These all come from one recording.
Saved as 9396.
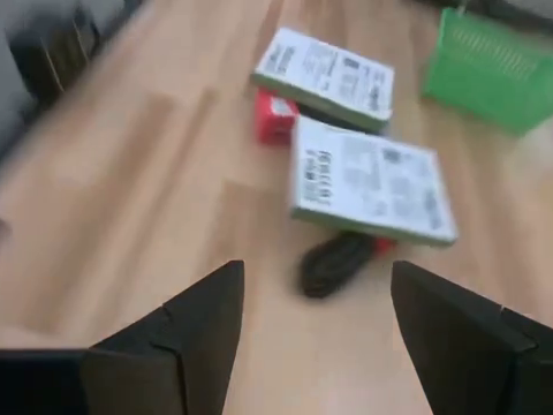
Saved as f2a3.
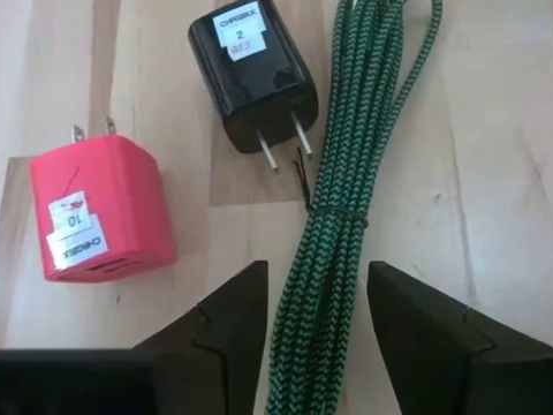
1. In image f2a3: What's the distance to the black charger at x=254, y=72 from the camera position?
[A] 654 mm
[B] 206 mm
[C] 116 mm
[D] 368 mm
C
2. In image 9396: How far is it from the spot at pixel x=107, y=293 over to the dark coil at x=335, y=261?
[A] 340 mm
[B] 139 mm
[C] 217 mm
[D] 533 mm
B
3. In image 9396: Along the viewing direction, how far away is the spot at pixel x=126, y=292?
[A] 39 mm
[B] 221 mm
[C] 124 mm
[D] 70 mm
B
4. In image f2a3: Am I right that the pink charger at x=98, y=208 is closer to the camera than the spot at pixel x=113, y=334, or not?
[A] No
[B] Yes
B
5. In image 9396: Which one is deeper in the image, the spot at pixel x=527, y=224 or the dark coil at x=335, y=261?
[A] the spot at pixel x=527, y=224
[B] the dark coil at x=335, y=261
A
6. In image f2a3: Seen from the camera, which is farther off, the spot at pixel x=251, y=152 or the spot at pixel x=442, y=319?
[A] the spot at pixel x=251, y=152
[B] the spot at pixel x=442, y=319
A
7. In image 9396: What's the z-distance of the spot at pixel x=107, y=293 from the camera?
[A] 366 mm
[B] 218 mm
B
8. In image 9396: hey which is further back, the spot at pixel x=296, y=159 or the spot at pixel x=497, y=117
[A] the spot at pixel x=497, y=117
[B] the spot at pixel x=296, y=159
A
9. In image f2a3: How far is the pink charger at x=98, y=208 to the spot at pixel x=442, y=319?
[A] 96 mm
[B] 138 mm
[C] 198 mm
A
